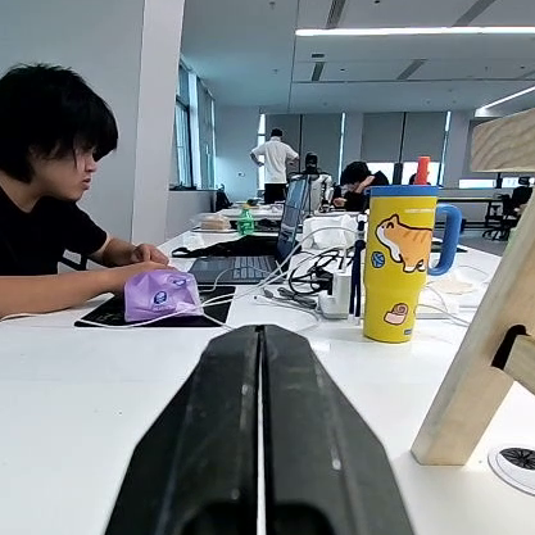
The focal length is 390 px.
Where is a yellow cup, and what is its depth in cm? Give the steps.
Location: (403, 263)
Edges: (406, 340), (417, 186)
Size in pixels = √((417 − 406)² + (340 − 186)²) = 154 px
Real size ≈ 20.5 cm
Distance from the camera = focal length × real size ÷ size in pixels = 390 × 20.5 ÷ 154 = 51.9 cm
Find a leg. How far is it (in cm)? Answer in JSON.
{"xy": [509, 322], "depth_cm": 22.2}
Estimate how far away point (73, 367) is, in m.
0.462
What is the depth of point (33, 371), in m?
0.454
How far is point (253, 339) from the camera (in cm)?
8.7
